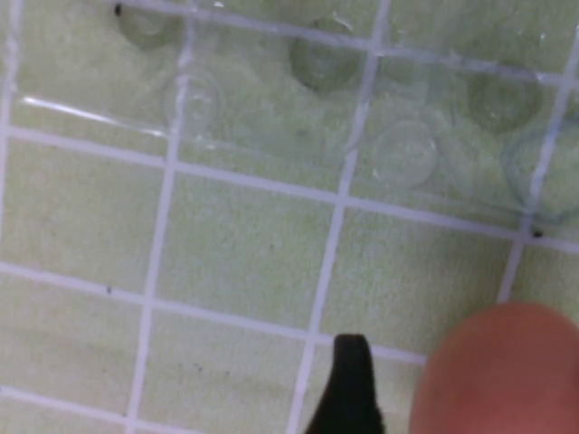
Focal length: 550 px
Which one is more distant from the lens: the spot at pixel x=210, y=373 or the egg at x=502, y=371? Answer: the spot at pixel x=210, y=373
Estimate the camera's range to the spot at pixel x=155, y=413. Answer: 16.7 cm
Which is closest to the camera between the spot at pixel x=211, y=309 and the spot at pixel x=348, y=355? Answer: the spot at pixel x=348, y=355
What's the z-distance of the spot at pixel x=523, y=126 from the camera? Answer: 14.3 cm
